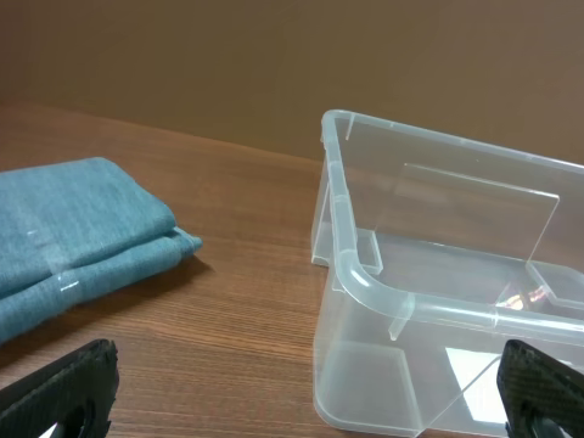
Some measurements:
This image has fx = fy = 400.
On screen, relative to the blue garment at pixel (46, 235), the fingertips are lower.
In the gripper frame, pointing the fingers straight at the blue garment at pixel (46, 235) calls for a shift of 20.0 centimeters to the left and 6.9 centimeters down.
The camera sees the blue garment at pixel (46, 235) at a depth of 29.7 centimeters.
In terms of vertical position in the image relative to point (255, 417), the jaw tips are further up.
